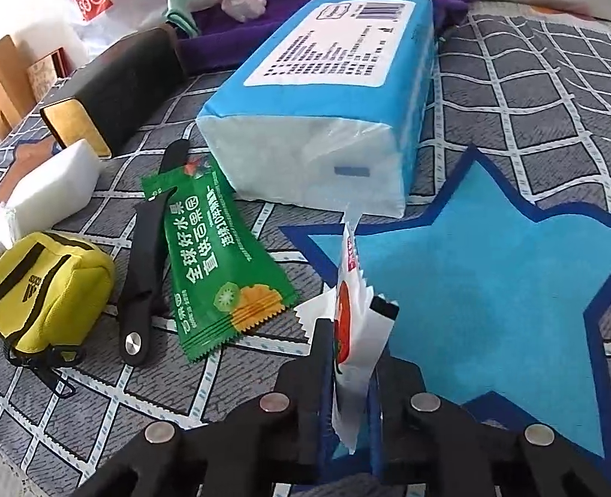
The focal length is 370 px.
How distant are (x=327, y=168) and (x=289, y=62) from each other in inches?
2.22

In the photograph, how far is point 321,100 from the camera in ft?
0.439

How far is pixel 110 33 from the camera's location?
441 millimetres

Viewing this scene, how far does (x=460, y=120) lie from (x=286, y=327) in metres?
0.151

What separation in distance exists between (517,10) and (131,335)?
1.503ft

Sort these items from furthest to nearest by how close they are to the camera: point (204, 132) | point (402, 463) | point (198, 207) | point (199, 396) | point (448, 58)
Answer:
point (448, 58) > point (198, 207) > point (204, 132) > point (199, 396) > point (402, 463)

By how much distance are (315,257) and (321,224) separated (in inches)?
0.75

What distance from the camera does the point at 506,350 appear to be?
110 mm

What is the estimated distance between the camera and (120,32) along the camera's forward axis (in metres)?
0.437

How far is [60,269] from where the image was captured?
0.154 meters

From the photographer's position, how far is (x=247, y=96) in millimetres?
148

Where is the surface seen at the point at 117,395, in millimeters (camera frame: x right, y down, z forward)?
(-85, 65, 141)

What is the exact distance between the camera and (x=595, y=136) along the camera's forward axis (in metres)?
0.148

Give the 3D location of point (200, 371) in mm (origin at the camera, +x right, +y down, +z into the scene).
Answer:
(-43, 50, 141)

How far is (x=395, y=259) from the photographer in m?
0.146

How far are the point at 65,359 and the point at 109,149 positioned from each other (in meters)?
0.175

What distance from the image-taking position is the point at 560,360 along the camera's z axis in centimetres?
10.1

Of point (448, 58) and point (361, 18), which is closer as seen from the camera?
point (361, 18)

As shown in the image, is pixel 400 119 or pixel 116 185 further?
pixel 116 185

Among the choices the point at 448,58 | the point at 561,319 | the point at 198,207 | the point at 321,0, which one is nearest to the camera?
the point at 561,319

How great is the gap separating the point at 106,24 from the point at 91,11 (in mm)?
36

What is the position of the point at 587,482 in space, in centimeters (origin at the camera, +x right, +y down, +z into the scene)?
(4.7, 4.2, 4.1)
